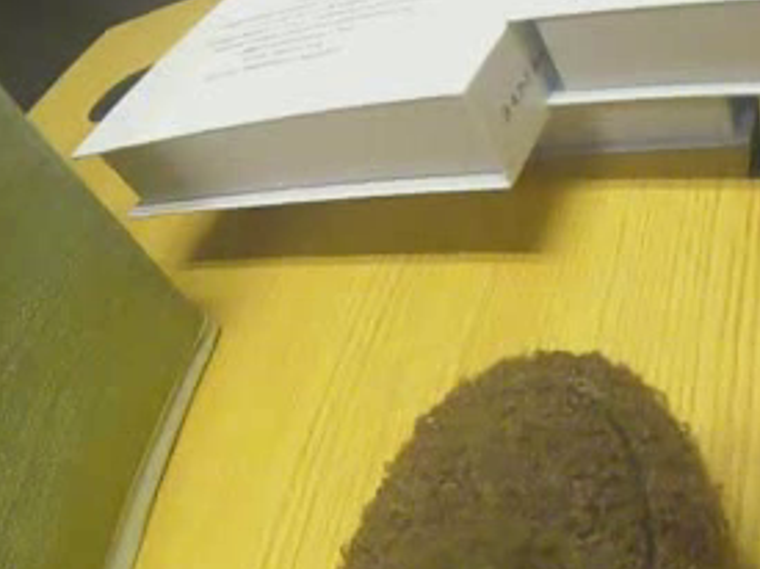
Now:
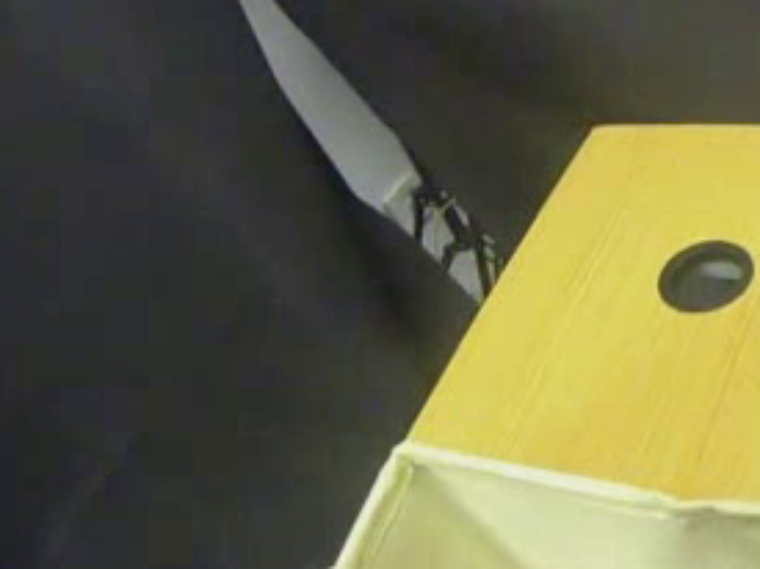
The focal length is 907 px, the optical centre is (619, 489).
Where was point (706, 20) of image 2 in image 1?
out of view
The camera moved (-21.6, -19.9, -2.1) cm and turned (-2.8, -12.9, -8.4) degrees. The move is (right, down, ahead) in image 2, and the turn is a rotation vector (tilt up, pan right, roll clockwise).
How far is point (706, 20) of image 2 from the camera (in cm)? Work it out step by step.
In image 1: out of view, so can't triangulate
Estimated depth ~ 54.4 cm
